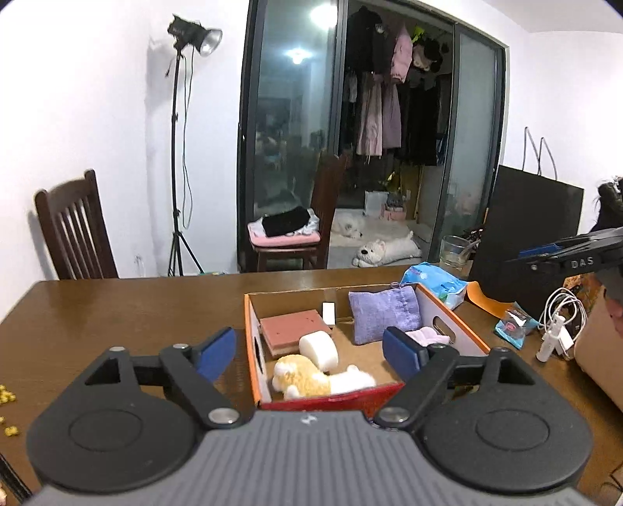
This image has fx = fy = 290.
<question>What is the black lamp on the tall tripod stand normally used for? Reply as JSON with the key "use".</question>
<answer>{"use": "lighting up a room or scene"}</answer>
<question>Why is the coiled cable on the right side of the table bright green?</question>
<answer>It isn't green; it's white.</answer>
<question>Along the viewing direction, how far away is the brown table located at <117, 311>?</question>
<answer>0.47 m.</answer>
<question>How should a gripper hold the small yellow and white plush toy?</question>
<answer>Gently, around its soft body</answer>
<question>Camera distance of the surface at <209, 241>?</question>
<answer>1.82 m.</answer>
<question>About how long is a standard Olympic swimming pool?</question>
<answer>50 metres</answer>
